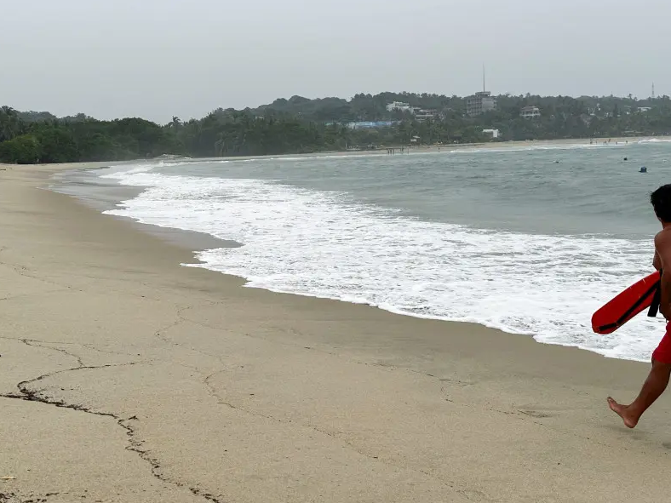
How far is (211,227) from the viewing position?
1479cm

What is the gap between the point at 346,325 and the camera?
20.8 feet

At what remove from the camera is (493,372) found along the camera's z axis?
4.99 meters

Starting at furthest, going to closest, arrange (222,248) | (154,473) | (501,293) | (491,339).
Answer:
(222,248)
(501,293)
(491,339)
(154,473)

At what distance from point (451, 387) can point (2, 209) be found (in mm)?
14910

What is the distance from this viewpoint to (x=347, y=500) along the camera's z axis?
2.86 meters

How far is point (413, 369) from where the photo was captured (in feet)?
16.4

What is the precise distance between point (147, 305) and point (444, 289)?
9.83 ft

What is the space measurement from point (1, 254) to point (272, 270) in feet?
10.4

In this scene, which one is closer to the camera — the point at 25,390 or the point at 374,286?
the point at 25,390

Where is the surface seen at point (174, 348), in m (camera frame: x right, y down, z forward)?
(-1.04, 0.63, 5.11)

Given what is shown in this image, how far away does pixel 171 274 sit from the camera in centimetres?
888

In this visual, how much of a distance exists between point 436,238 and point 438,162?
54137 mm

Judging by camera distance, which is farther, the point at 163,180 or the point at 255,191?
the point at 163,180

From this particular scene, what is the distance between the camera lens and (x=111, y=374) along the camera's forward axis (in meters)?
4.36

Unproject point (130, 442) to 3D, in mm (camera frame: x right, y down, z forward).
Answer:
(-861, 805, 3317)

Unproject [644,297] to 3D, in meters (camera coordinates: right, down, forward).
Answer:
(1.55, 0.23, 3.84)

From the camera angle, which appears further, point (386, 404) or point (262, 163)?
point (262, 163)

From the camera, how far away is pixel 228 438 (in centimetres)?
343

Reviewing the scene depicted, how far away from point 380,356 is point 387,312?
1607 mm

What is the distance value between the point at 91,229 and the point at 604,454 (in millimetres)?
11766

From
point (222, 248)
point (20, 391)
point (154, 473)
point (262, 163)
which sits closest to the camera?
point (154, 473)

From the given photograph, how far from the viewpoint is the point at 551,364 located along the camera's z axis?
17.1 feet
